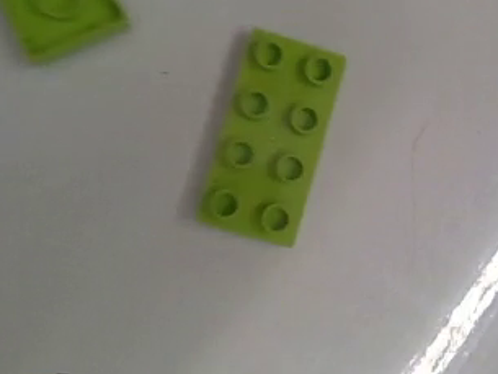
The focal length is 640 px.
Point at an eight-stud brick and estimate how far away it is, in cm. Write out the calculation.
Location: (273, 136)
Endpoints: (242, 236), (300, 41)
Apparent span = √((300 − 242)² + (236 − 41)²) = 203 px
Actual span ≈ 6.3 cm
Distance = focal length × actual span / apparent span = 640 × 6.3 / 203 = 19.9 cm
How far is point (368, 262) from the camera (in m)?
0.214
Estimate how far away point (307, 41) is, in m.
0.213
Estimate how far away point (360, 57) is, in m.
0.216
